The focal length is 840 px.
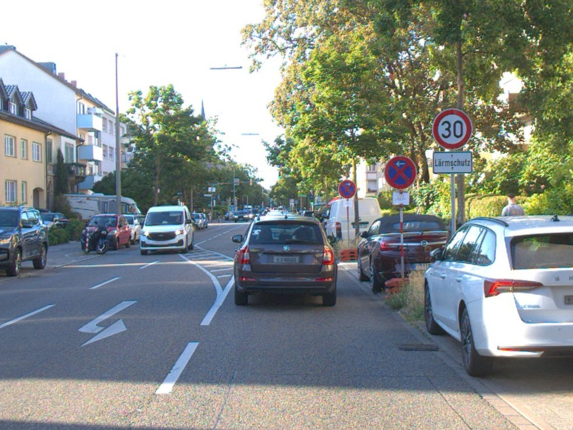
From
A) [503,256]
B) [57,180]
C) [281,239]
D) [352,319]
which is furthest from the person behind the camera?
[57,180]

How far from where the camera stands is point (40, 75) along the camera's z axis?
78652 mm

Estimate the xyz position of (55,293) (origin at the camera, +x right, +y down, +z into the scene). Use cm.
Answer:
(-481, 155, 1760)

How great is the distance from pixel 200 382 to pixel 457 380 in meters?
2.41

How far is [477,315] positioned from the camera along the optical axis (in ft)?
25.0

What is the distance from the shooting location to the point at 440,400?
707 centimetres

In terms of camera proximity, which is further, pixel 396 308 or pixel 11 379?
pixel 396 308

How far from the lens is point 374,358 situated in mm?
9106

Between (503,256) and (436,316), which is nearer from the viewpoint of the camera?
(503,256)

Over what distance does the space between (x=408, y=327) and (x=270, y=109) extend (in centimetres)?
2549

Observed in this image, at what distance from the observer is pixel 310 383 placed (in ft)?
25.3

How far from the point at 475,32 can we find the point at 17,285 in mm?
13198

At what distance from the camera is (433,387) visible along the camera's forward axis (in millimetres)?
7563

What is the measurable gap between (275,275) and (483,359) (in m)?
5.53

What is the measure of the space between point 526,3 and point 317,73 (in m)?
16.6

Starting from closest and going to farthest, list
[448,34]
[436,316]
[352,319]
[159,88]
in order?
[436,316] → [352,319] → [448,34] → [159,88]

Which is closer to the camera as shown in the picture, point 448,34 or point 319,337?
point 319,337

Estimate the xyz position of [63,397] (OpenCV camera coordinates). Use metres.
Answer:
(-1.87, 1.47, 7.12)

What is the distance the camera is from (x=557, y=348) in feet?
23.7

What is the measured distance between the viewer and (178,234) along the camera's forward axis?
32.6 m

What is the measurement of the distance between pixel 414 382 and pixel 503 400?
3.00 ft

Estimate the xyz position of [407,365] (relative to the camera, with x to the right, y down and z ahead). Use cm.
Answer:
(125, 148, 867)

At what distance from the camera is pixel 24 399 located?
278 inches
